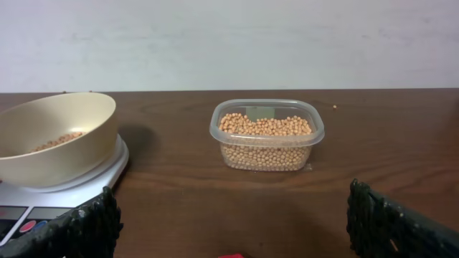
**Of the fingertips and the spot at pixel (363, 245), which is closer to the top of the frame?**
The fingertips.

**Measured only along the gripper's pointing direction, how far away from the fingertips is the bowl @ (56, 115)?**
0.267m.

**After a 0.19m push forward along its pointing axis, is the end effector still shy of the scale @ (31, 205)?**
No.

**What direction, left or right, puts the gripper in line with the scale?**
Left.

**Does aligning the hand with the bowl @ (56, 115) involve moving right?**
No.

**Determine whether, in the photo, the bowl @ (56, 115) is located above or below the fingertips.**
Above.

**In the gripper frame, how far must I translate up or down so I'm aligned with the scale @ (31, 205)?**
Down by 0.134m.

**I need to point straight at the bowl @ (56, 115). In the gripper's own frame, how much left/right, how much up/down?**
Left by 0.274m / down by 0.063m.

